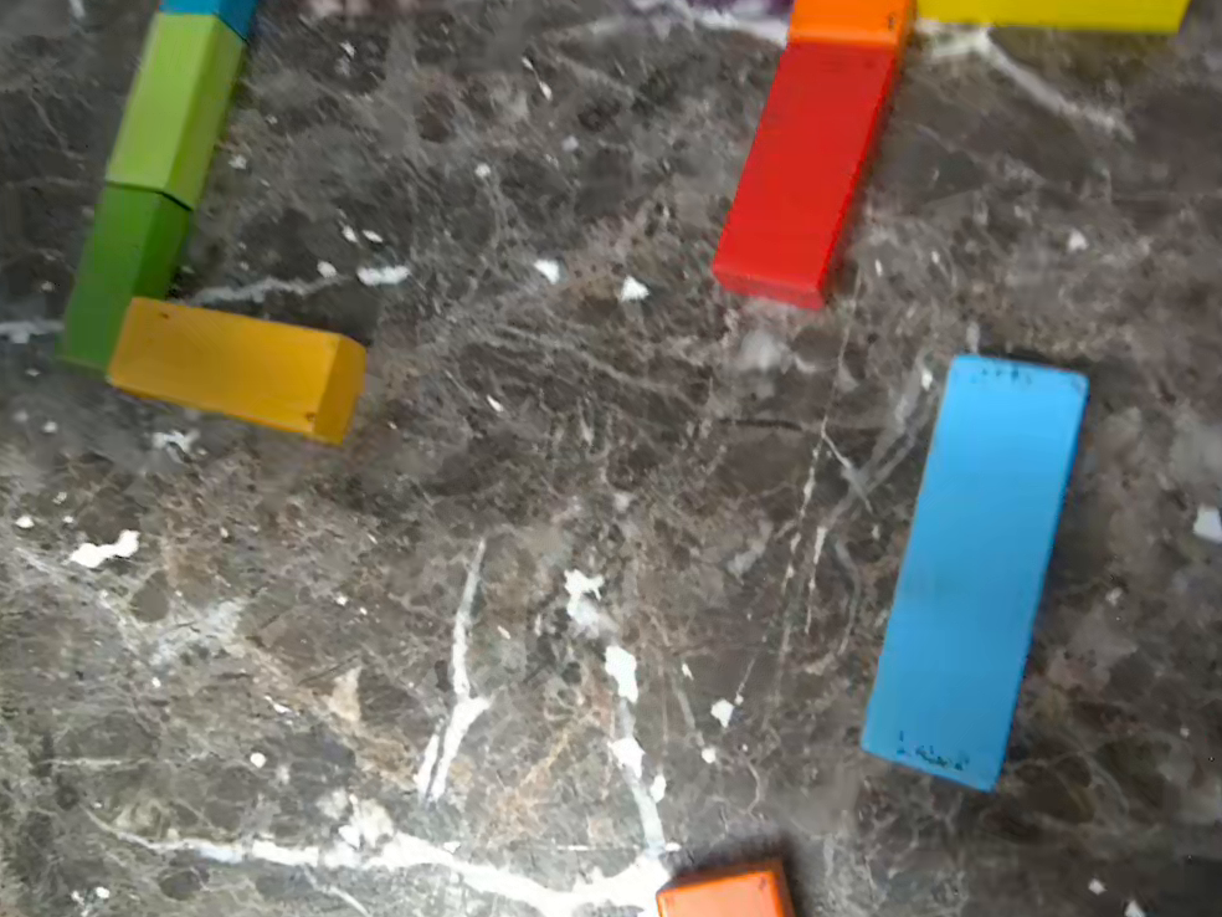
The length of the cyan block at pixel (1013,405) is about 86 millimetres.
